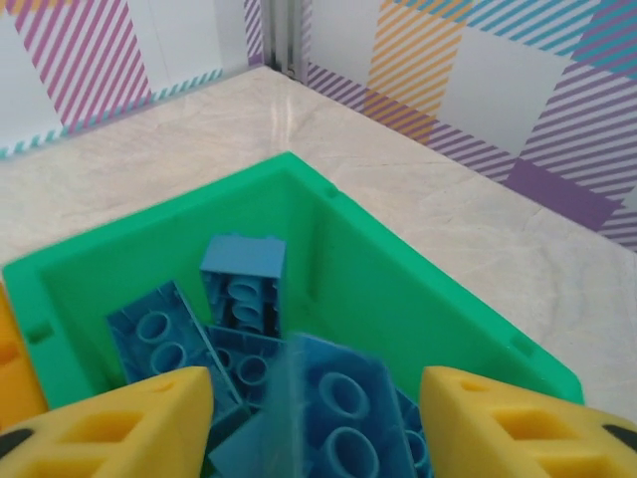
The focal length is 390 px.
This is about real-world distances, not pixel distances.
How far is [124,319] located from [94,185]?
0.533ft

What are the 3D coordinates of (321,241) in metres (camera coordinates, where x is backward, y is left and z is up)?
(-0.174, -0.004, -0.001)

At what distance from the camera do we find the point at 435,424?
84 millimetres

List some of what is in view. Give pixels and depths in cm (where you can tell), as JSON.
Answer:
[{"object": "blue brick", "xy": [338, 397]}, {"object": "green bin", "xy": [349, 248], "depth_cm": 16.0}]

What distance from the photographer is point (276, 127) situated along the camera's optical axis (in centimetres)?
33.9

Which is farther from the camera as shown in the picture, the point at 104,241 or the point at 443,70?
the point at 443,70

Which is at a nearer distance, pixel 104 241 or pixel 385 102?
pixel 104 241

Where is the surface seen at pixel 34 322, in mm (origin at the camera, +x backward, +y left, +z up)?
(-116, 83, -25)

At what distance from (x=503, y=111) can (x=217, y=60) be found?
0.969ft

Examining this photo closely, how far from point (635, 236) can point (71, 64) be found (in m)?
0.488

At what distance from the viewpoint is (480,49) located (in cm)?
33.3

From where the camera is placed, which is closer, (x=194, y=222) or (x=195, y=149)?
(x=194, y=222)

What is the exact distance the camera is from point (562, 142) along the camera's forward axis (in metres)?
0.324

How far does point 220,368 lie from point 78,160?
0.238m

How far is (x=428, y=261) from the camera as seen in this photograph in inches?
5.50

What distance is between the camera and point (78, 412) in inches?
2.69

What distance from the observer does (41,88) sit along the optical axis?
313mm

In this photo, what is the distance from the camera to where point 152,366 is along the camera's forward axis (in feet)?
0.465
